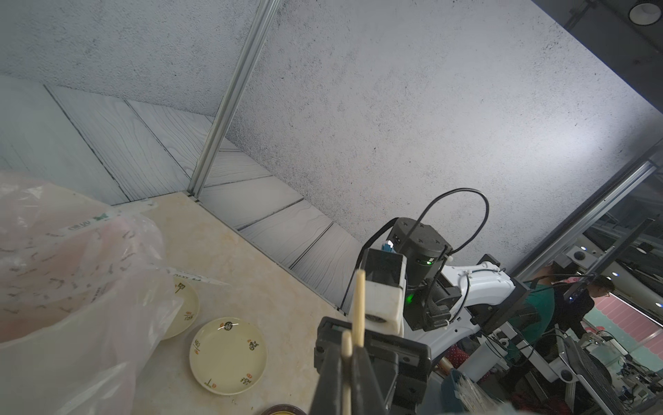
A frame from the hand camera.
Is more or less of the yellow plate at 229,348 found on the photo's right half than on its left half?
Less

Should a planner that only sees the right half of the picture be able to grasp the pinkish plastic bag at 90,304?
No

